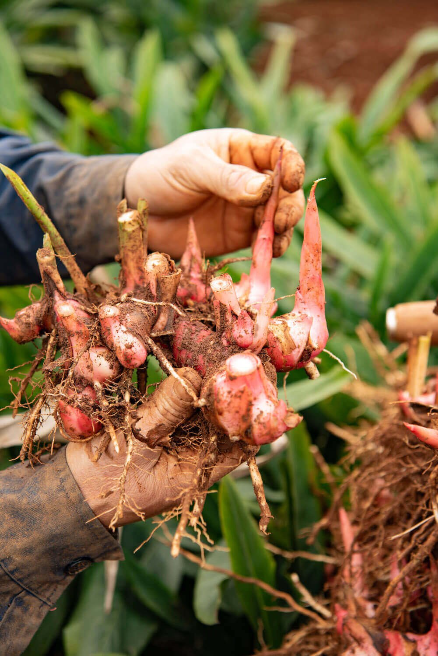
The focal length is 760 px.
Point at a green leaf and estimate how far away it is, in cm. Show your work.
Location: (249, 560)
Endpoints: (225, 477), (274, 645)
Span in pixels = sqrt((274 - 225)^2 + (645 - 477)^2) = 175 px
Real span ≈ 15.4 cm
Distance from the camera = focal length * real span / span in pixels = 760 * 15.4 / 175 = 66.9 cm
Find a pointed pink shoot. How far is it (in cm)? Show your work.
Location: (312, 279)
Endpoints: (313, 183), (314, 356)
Span in pixels = sqrt((314 - 313)^2 + (356 - 183)^2) = 173 px
Real span ≈ 12.3 cm
Distance from the camera = focal length * real span / span in pixels = 760 * 12.3 / 173 = 54.0 cm
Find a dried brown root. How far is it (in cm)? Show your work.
Location: (259, 584)
Endpoints: (179, 549), (330, 624)
Span in pixels = sqrt((330 - 179)^2 + (624 - 549)^2) = 169 px
Real span ≈ 13.6 cm
Distance from the camera = focal length * real span / span in pixels = 760 * 13.6 / 169 = 61.2 cm
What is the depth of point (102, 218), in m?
0.715
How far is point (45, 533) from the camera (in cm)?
52.3
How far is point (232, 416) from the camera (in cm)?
47.8
